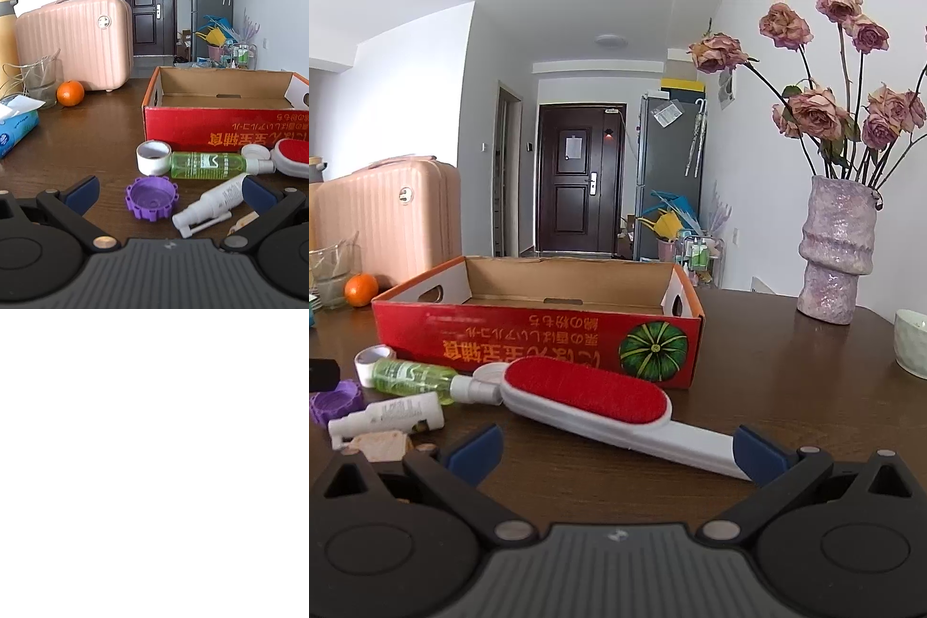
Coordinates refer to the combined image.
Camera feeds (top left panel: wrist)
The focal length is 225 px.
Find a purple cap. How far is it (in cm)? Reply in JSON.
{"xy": [151, 201], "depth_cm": 22.7}
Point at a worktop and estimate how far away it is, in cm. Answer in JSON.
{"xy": [88, 150], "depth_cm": 32.6}
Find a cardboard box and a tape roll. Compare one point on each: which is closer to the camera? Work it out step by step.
Cardboard box: at (244, 126), depth ≈ 29.2 cm
Tape roll: at (153, 160), depth ≈ 26.4 cm
Comparison: 26.4 < 29.2
Closer: tape roll
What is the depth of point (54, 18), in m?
0.437
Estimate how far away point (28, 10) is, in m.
2.229
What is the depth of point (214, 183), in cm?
26.0
